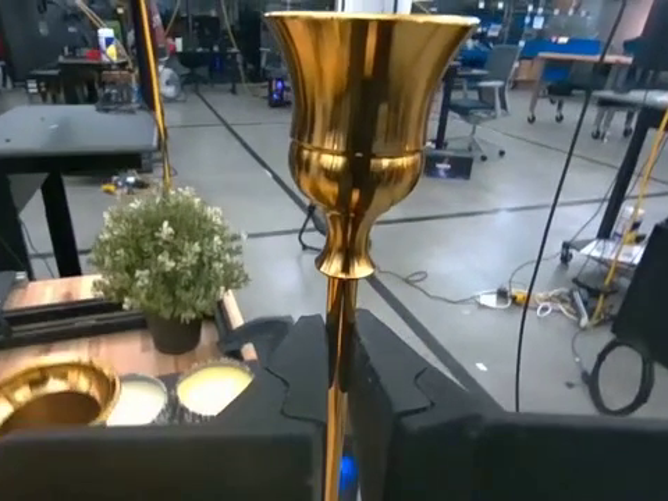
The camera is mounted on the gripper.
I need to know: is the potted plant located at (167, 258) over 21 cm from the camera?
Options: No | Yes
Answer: Yes
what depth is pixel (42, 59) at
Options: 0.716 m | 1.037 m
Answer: 1.037 m
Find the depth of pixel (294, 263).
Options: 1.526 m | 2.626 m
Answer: 2.626 m
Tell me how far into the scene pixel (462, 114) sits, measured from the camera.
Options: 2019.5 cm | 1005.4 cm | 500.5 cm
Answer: 500.5 cm
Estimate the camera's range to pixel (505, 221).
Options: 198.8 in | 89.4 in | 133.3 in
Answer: 133.3 in
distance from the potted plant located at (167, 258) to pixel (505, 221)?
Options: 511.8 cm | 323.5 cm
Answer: 323.5 cm
